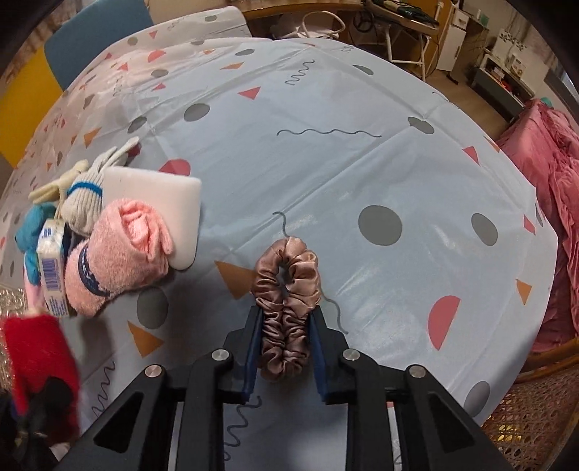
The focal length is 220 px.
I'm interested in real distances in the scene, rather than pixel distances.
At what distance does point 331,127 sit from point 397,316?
161mm

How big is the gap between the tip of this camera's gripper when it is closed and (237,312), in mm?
30

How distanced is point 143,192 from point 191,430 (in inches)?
5.17

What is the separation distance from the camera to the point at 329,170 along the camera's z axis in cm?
15.6

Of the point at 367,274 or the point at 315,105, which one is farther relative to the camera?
the point at 315,105

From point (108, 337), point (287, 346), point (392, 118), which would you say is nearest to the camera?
point (287, 346)

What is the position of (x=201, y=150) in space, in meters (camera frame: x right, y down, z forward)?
(-0.074, -0.091, 0.173)

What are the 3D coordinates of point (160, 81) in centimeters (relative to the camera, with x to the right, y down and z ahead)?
(-19.4, -26.9, 22.9)

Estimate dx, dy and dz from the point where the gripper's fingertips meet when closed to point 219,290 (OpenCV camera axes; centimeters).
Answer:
(-4.2, -1.3, 0.6)

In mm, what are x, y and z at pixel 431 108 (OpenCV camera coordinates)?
(175, -172, 180)

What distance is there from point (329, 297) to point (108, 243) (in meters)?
0.127

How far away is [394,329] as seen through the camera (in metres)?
0.120

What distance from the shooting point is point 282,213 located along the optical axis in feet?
0.485

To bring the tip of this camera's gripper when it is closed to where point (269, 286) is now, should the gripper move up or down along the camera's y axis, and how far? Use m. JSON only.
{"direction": "up", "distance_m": 0.019}

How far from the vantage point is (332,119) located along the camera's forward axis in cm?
17.4

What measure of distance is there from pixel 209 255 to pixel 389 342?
0.129 metres

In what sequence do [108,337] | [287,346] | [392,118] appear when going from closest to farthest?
[287,346] < [108,337] < [392,118]

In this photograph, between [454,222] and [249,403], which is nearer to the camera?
[249,403]

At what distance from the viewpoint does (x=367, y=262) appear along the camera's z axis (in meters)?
0.134

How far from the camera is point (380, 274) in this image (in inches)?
5.16

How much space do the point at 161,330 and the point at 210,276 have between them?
0.052 m

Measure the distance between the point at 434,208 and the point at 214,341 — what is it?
183 mm

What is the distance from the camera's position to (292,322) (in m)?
0.111

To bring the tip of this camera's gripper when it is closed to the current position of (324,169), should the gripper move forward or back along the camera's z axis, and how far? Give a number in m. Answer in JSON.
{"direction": "forward", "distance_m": 0.028}

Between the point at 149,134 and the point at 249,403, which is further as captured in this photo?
the point at 149,134

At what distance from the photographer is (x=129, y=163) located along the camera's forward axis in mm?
181

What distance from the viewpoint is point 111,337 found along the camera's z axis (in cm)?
12.9
